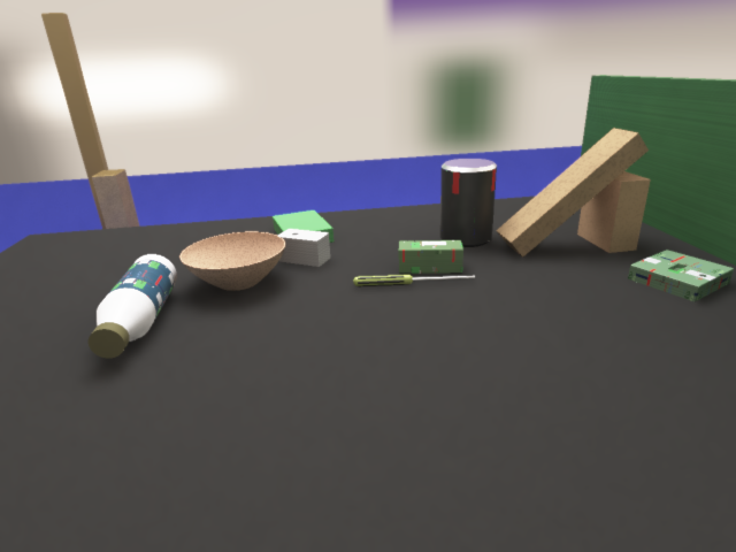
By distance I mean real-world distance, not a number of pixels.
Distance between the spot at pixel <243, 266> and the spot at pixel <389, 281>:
6.5 inches
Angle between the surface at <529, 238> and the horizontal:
90°
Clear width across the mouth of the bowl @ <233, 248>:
4.7 inches
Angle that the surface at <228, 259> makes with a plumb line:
45°
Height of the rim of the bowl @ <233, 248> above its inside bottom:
1.4 inches
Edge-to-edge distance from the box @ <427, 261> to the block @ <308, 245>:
3.8 inches
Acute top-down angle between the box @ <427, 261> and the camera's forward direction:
84°
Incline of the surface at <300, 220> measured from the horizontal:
0°
